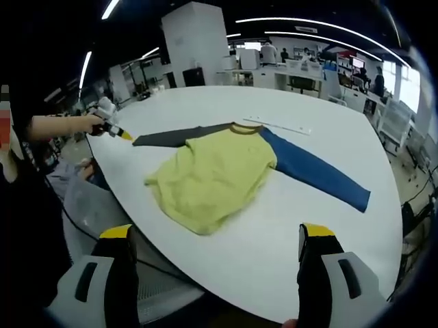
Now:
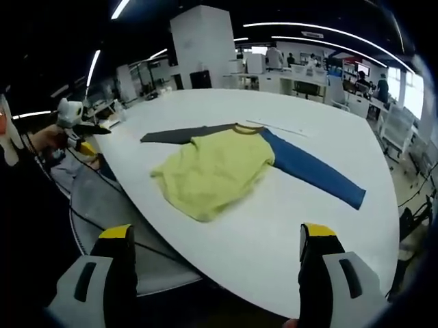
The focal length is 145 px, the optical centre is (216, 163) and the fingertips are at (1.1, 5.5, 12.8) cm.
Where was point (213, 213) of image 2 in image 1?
[213, 226]
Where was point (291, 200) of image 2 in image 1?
[295, 206]
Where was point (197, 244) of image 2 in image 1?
[198, 259]
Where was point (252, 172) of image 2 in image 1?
[255, 177]
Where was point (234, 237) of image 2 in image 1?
[237, 251]
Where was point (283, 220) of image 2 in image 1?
[288, 229]
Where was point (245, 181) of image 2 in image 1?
[248, 188]
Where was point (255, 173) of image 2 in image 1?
[258, 179]
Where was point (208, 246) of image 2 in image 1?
[210, 261]
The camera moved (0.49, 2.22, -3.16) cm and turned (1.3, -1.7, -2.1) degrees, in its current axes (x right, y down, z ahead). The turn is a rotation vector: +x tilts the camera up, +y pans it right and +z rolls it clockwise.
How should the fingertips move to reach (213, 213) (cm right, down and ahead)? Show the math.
Same point in image 1: (213, 226)
Lens distortion: small
Corrected for the turn = (213, 226) rotated by (-1.3, 1.7, 2.1) degrees = (215, 230)
Disparity in y = 230 - 213 = 17 px
Pixels from centre = 230 - 163 = 67 px
Depth = (focal length * move down - pixels from centre * move ahead) / disparity = (145 * 2.22 - 67 * (-3.16)) / 17 = (321.9 - (-211.72)) / 17 = 533.62 / 17 = 31.4 cm
Right of the camera ≈ -0.8 cm
Down from the camera ≈ 11.3 cm
Offset = (right, down, depth) - fingertips = (-0.8, 11.3, 31.4) - (1.1, 5.5, 12.8) = (-1.9, 5.8, 18.6) cm
Between the fingers? no
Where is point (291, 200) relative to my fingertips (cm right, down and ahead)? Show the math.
Same point in image 1: (295, 206)
Lens distortion: too large to triangulate
Depth ≈ 30.4 cm
Right of the camera ≈ 17.6 cm
Down from the camera ≈ 8.7 cm
Offset = (right, down, depth) - fingertips = (17.6, 8.7, 30.4) - (1.1, 5.5, 12.8) = (16.5, 3.2, 17.6) cm
Between the fingers? no
